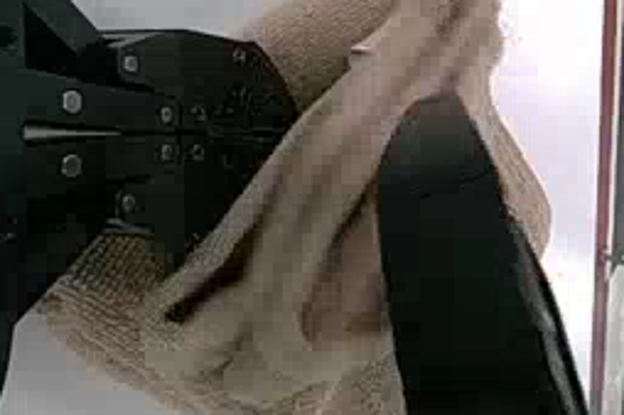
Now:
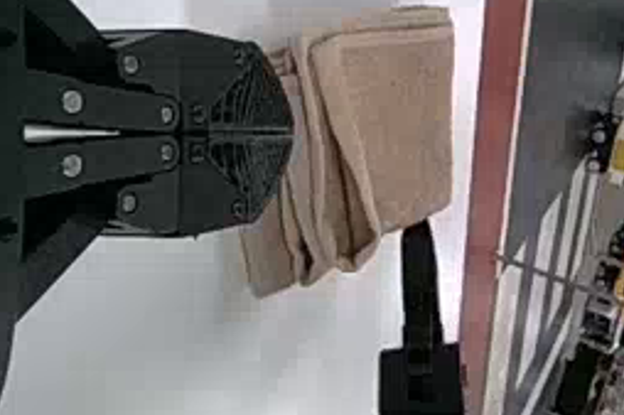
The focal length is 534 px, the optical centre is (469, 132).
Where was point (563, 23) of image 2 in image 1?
out of view
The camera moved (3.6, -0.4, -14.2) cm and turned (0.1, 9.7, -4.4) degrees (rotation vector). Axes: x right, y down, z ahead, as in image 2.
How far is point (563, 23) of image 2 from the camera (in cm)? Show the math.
In image 1: out of view, so can't triangulate
Depth ≈ 398.1 cm
